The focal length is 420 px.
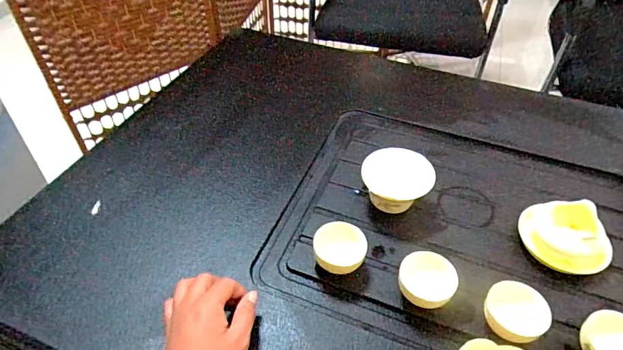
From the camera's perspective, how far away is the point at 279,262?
503 mm

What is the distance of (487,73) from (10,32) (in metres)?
1.76

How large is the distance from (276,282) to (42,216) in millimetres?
300

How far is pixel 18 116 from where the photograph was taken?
2.802 feet

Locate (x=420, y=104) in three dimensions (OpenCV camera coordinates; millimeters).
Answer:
(189, -123, 735)

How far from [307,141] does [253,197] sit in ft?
0.44

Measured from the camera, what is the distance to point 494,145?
0.67 meters

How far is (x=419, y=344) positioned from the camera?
17.14 inches

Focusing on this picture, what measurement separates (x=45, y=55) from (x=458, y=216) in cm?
92.4

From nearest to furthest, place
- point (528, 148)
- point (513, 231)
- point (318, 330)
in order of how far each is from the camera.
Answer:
point (318, 330)
point (513, 231)
point (528, 148)

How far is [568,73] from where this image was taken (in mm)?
1054

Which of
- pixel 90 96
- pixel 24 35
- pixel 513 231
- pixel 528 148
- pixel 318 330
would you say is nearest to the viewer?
pixel 318 330

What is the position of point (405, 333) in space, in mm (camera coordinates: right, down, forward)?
(99, 167, 444)

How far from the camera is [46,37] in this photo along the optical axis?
3.003ft

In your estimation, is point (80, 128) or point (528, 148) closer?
point (528, 148)

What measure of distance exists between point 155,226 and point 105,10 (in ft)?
2.32

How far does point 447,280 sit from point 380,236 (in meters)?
0.11

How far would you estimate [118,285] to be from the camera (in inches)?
18.25

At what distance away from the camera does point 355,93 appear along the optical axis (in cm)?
73.9

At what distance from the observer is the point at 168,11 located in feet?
3.64

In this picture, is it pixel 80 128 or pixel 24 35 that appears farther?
pixel 80 128

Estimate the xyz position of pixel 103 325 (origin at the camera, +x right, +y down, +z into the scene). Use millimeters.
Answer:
(-215, 156, 437)

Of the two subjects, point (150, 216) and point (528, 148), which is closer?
point (150, 216)
